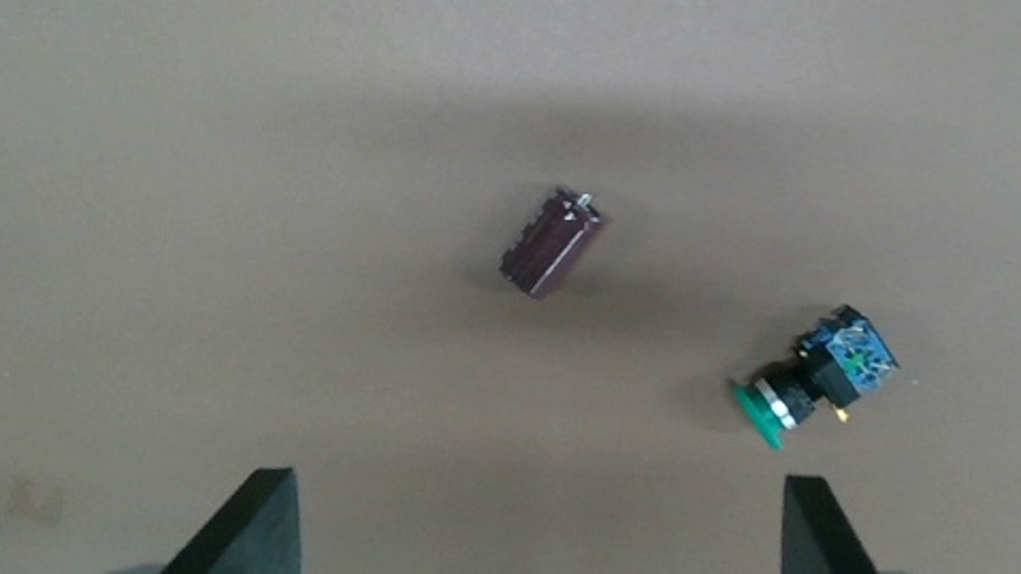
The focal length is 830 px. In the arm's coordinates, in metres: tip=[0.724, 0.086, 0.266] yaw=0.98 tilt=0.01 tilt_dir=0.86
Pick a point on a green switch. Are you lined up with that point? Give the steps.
Green switch: at (811, 380)
Spot straight below the gripper: (569, 254)
Error right in the image ≈ 0.122 m
Error up in the image ≈ -0.067 m
Image right, in the arm's axes = (cos(yaw), sin(yaw)) = (cos(0.98), sin(0.98)) = (0.557, 0.830)
Image up, in the arm's axes = (-sin(yaw), cos(yaw)) = (-0.830, 0.557)
Move = error right × image right + error up × image up = 0.122 × (0.557, 0.830) + (-0.067) × (-0.830, 0.557) = (0.124, 0.064) m
New position = tip + move = (0.724, 0.086) + (0.124, 0.064) = (0.848, 0.150) m
Length of the move = √(0.124² + 0.064²) = 0.140 m
Lined up (within 0.02 m)? 0.140 ≥ 0.02, so no
